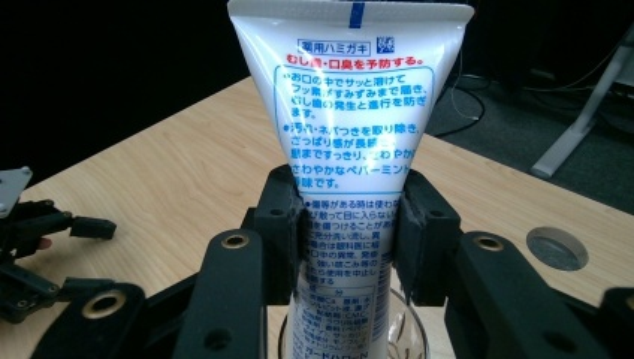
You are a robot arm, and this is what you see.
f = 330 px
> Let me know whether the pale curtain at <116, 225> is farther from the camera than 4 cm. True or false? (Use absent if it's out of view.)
absent
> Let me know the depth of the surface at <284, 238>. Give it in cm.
7.5
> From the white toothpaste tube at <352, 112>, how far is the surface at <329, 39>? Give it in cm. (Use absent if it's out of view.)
1.8
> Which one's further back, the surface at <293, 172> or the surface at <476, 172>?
surface at <476, 172>
